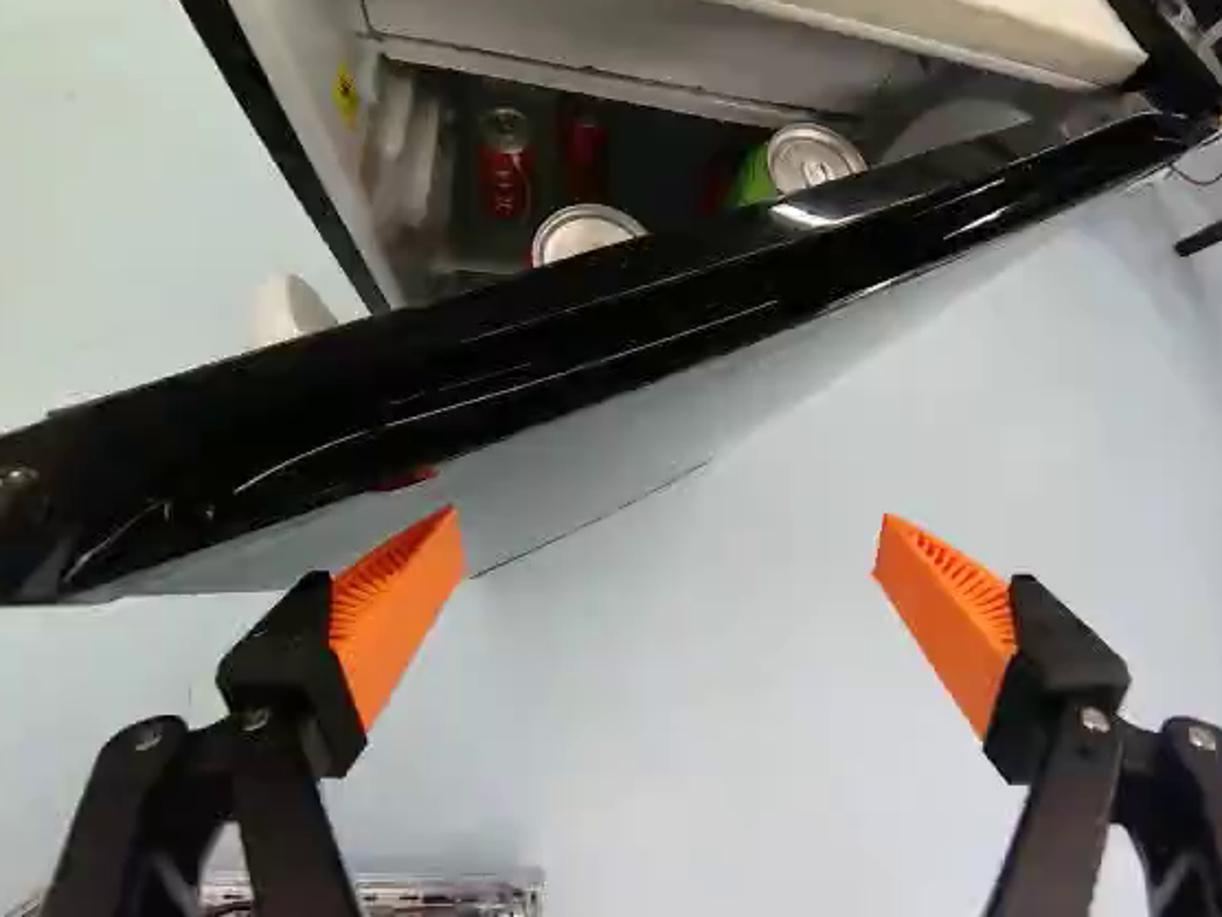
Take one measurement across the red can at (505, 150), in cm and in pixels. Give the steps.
Actual span ≈ 10.7 cm
Edge pixels: (505, 108), (505, 220)
Apparent span = 220 - 108 = 112 px
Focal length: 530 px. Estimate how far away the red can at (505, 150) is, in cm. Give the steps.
Depth = focal length * actual span / apparent span = 530 * 10.7 / 112 = 50.6 cm
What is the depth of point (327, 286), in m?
0.892
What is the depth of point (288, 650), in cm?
11.5
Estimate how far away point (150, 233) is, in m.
0.841
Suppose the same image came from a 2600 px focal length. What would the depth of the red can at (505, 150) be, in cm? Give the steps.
Depth = focal length * actual span / apparent span = 2600 * 10.7 / 112 = 248.4 cm
